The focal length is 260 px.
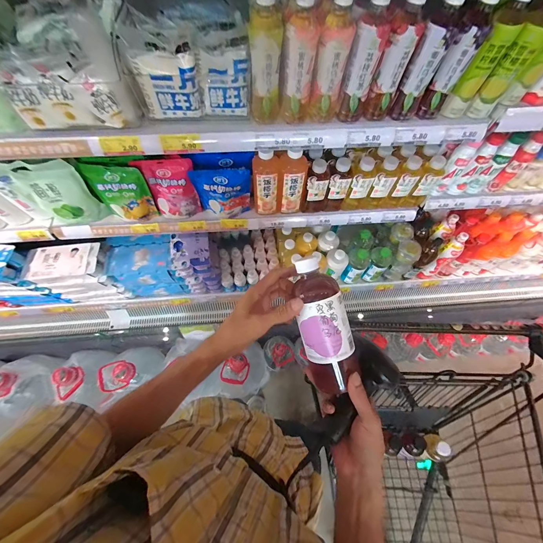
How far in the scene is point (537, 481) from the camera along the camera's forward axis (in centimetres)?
57.9

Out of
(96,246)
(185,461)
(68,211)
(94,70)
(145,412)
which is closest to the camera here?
(185,461)

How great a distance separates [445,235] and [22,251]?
59.76 inches

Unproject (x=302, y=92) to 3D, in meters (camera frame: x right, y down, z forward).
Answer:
(0.062, -0.363, 0.520)

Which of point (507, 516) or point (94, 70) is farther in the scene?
point (507, 516)

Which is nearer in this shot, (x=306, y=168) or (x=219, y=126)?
(x=219, y=126)

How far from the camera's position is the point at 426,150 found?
754 mm

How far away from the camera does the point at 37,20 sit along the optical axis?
1.619 feet

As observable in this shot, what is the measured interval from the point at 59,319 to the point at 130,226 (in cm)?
62.9

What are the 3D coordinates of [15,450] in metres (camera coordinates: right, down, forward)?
(-0.253, 0.177, 0.254)

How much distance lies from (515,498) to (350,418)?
0.670 metres

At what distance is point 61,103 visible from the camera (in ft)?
1.588

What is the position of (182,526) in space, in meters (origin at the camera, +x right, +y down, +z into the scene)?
(-0.082, 0.234, 0.236)

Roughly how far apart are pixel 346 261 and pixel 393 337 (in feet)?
1.870

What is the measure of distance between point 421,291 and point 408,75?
94.0 cm

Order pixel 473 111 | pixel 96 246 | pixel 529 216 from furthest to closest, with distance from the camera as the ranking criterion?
1. pixel 529 216
2. pixel 96 246
3. pixel 473 111

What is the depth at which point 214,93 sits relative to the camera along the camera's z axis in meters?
0.526

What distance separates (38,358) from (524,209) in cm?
208.5

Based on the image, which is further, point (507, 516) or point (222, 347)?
point (507, 516)

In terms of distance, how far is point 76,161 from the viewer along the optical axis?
0.675 meters

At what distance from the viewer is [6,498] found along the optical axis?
0.220 m

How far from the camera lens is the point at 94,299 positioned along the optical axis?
1.048m

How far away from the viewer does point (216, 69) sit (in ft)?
1.688
